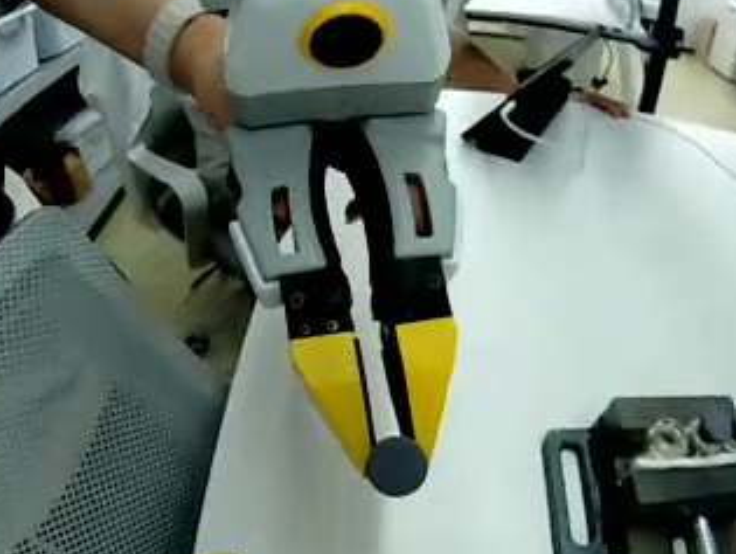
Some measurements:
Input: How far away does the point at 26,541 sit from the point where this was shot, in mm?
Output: 168
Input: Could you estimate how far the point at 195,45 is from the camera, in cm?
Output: 21.4
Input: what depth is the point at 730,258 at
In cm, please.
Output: 37.1
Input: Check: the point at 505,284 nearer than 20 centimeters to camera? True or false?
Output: false
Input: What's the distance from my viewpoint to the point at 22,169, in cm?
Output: 140.8
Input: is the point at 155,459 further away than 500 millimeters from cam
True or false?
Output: false
